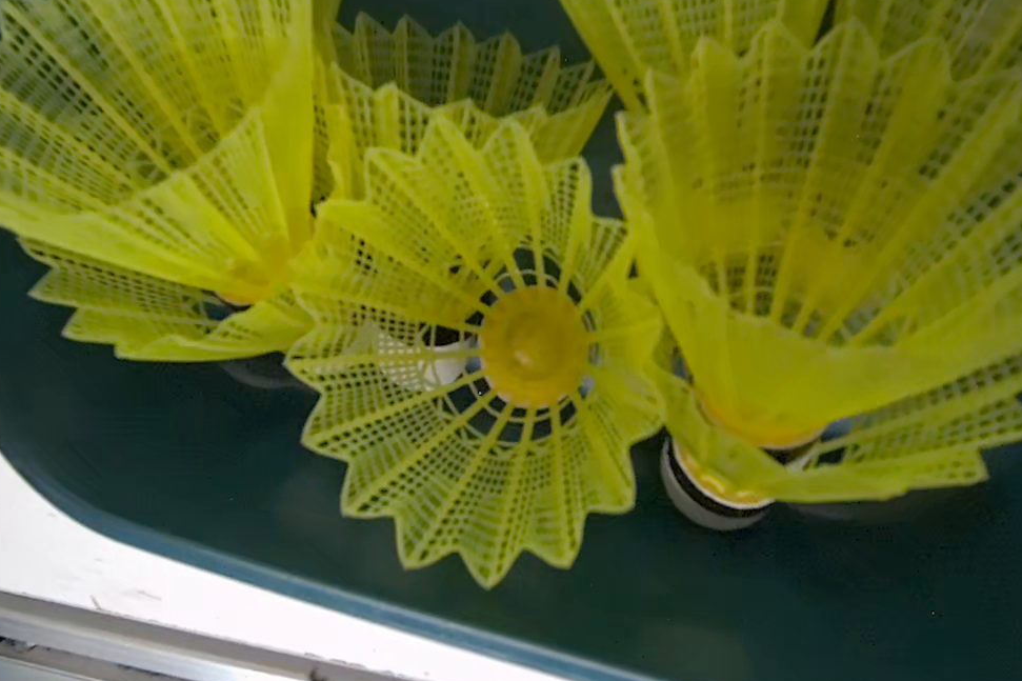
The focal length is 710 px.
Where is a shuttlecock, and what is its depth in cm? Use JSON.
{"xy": [477, 347], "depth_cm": 14.1}
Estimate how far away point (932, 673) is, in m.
0.127
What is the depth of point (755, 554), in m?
0.159
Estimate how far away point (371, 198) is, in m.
0.127
